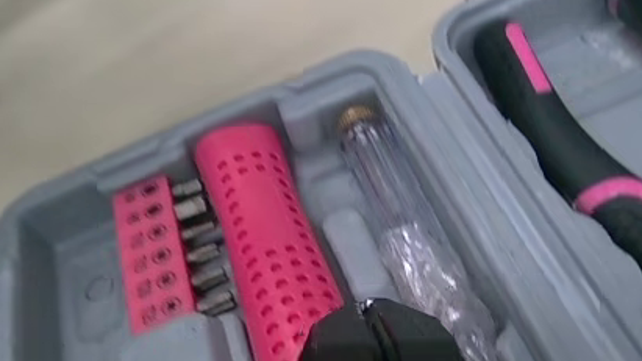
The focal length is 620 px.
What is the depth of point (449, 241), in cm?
13.6
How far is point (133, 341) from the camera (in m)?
0.136
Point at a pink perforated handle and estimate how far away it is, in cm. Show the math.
Location: (283, 277)
Opposite edges: (234, 269), (318, 245)
Size in pixels = √((318 − 234)² + (269 − 245)²) = 87 px
Real size ≈ 2.0 cm
Depth = focal length × real size ÷ size in pixels = 620 × 2.0 ÷ 87 = 14.3 cm
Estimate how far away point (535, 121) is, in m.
0.142
